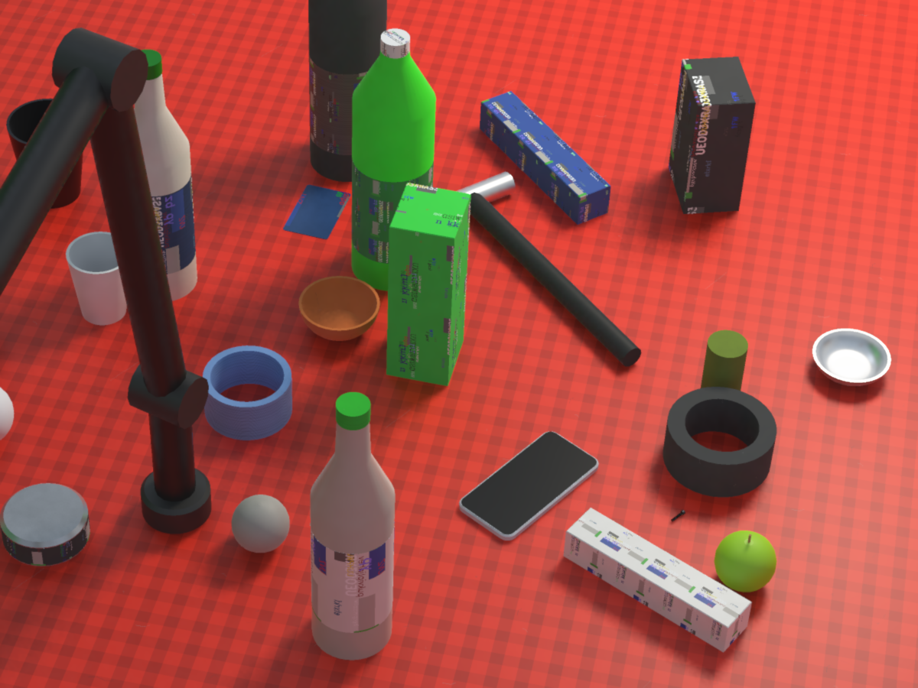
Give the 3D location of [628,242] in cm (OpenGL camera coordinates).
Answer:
(19.3, 11.6, -257.5)

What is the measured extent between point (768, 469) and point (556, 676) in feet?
1.140

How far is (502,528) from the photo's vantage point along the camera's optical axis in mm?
2238

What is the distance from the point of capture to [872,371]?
2.426 m

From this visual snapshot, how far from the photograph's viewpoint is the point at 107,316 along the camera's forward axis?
243.5cm

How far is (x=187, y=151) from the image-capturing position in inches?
93.28

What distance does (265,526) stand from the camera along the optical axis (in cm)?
217.7

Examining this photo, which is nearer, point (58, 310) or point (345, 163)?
point (58, 310)

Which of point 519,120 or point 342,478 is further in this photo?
point 519,120

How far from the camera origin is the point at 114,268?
7.830 feet

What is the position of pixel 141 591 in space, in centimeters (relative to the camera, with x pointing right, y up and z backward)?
(-30.5, -23.8, -217.3)

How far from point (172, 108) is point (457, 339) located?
55.0cm

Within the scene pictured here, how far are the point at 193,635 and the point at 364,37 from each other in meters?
0.730

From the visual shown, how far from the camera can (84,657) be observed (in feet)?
6.929

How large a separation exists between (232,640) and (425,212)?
1.554ft

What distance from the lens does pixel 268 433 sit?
2.328 m

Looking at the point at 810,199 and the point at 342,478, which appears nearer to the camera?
the point at 342,478
